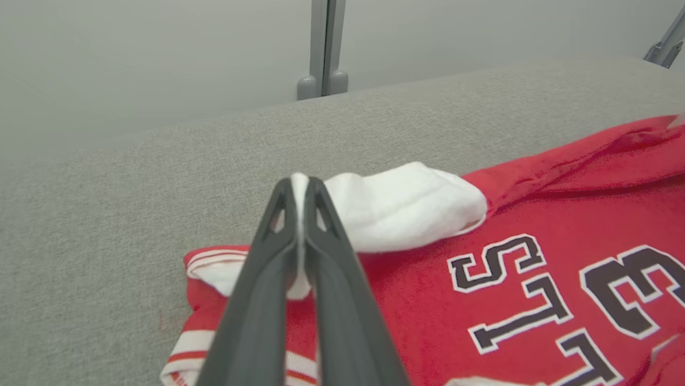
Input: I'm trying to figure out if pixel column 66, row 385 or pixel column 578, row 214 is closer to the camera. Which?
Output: pixel column 66, row 385
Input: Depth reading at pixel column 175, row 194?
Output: about 9.5 inches
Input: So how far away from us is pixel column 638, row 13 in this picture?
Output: about 33.6 inches
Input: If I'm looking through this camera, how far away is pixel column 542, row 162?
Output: about 10.1 inches
